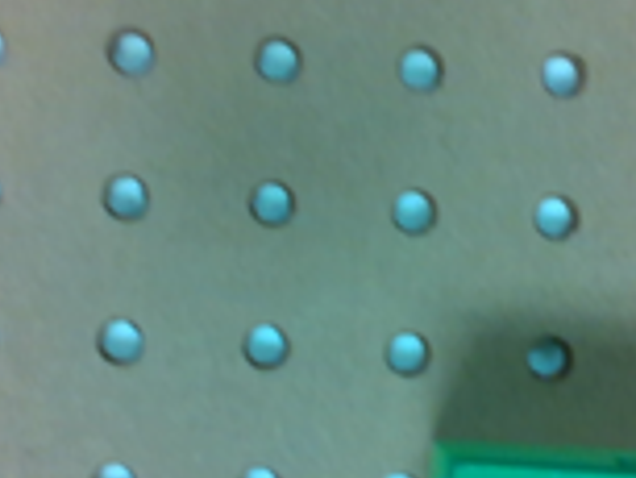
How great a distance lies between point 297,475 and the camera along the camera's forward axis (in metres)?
0.224

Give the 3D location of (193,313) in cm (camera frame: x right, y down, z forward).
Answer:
(-2.2, 1.3, 22.4)

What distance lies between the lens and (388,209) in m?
0.225

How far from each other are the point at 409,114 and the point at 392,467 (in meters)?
0.063

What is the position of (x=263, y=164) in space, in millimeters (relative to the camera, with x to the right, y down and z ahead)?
(-9, -13, 224)

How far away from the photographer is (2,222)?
0.223 meters

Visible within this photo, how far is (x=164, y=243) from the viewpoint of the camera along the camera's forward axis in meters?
0.223

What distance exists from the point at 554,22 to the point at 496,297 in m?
0.050

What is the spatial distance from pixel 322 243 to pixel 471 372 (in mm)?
35

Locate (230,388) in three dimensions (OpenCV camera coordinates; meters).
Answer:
(-0.015, 0.026, 0.224)

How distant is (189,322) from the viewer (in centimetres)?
22.4

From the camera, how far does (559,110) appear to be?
226 millimetres

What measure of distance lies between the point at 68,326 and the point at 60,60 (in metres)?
0.046

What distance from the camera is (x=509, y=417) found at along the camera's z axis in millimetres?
225

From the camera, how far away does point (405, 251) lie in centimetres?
22.5

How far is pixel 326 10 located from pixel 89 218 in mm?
55

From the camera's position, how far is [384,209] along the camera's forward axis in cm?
22.5
